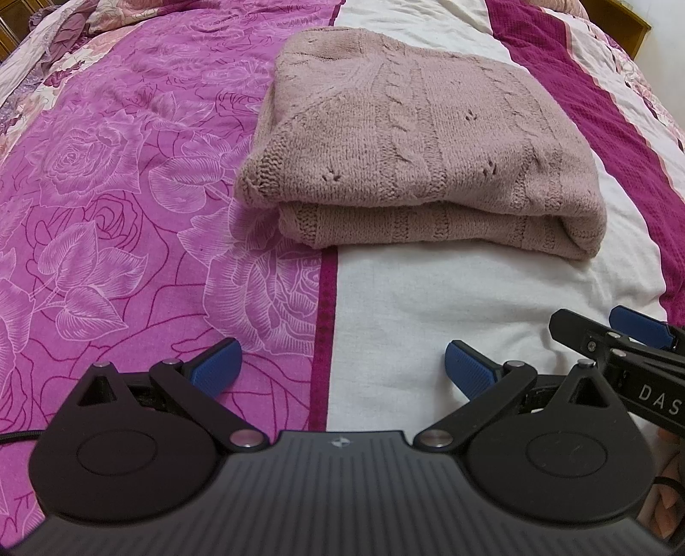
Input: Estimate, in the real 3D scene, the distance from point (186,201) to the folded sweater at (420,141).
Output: 5.5 inches
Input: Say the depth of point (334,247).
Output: 6.7 inches
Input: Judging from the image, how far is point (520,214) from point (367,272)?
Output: 3.5 inches
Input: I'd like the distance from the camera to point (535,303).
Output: 6.4 inches
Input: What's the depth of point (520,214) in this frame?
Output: 6.0 inches
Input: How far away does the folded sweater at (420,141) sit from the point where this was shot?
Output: 5.9 inches
